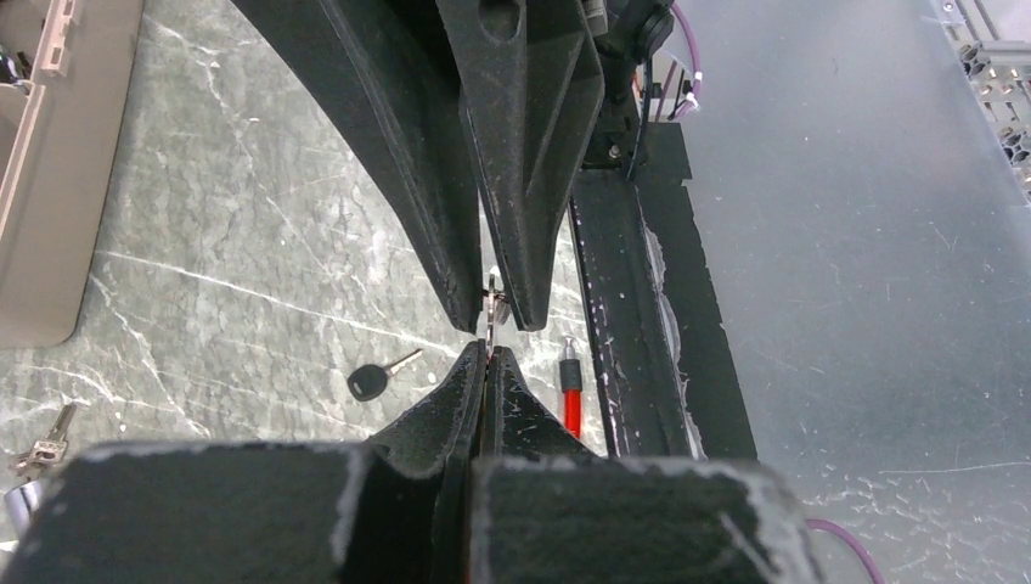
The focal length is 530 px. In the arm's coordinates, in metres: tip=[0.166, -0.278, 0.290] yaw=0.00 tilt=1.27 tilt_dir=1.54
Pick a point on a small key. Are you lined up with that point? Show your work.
Small key: pixel (366, 382)
Going straight down, the gripper lands at: (472, 449)
Error right in the picture: about -0.084 m
Error up in the picture: about 0.048 m
Picture right, in the arm's axes = (cos(yaw), sin(yaw)) = (cos(0.00), sin(0.00)) = (1.000, 0.000)
Picture up, in the arm's axes = (-sin(yaw), cos(yaw)) = (0.000, 1.000)
Move = error right * picture right + error up * picture up = -0.084 * (1.000, 0.000) + 0.048 * (0.000, 1.000) = (-0.084, 0.048) m
Goal = tip + move = (0.166, -0.278) + (-0.084, 0.048) = (0.082, -0.230) m
Length of the move = sqrt((-0.084)^2 + 0.048^2) = 0.097 m
Lined up (within 0.02 m)? 0.097 >= 0.02, so no
